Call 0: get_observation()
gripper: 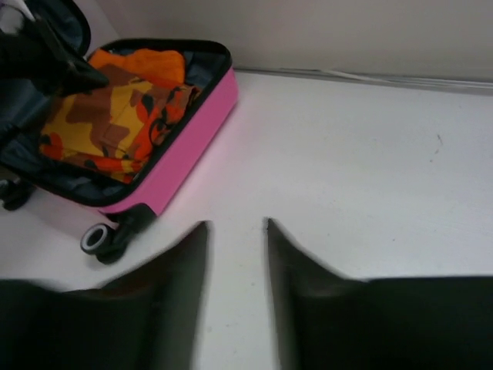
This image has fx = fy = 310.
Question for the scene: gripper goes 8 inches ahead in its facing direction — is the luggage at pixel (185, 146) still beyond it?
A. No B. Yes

B

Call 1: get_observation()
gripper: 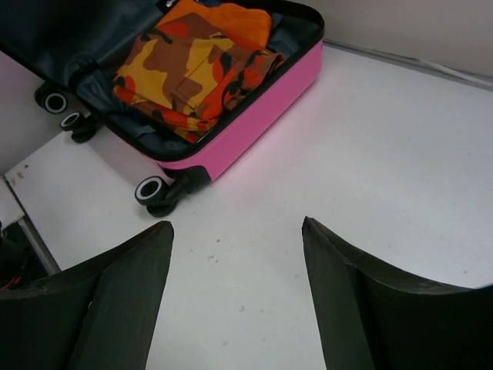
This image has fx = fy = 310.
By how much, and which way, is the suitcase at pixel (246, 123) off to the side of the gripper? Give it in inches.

right by 0.2 inches

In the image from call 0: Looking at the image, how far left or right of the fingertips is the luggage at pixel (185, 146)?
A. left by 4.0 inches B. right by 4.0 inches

A

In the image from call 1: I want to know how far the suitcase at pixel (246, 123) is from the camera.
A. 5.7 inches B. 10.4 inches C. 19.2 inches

C

